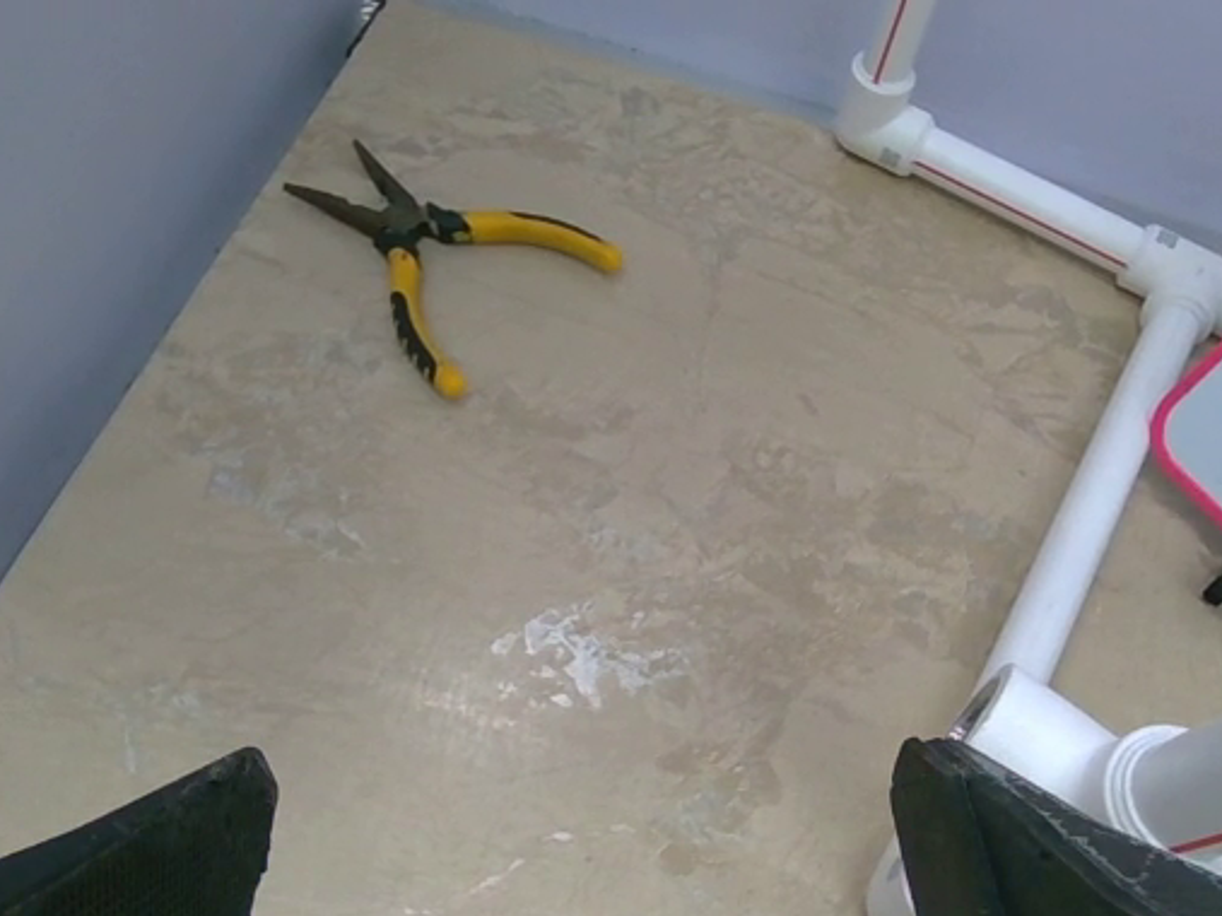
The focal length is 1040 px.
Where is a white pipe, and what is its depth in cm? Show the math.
Position in the image: (950, 162)
Endpoints: (918, 148), (1133, 252)
Size in pixels = √((1133 − 918)² + (252 − 148)²) = 239 px
Physical size ≈ 12.3 cm
Depth = focal length × physical size ÷ size in pixels = 1040 × 12.3 ÷ 239 = 53.5 cm
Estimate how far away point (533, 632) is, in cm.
41.5
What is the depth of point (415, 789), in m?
0.382
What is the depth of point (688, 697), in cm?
41.2
